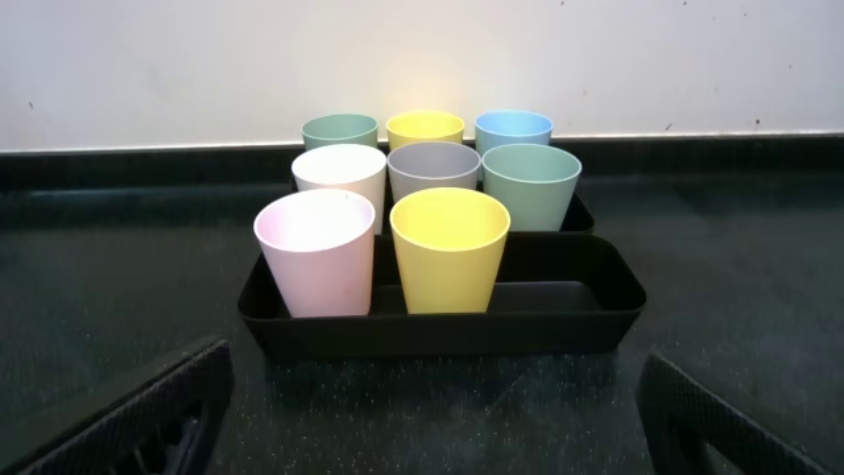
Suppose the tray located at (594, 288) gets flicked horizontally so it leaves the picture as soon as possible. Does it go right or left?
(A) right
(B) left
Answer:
A
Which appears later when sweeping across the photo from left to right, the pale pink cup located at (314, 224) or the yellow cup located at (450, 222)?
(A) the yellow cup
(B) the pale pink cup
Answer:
A
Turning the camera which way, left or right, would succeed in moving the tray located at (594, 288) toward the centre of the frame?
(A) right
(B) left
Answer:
A
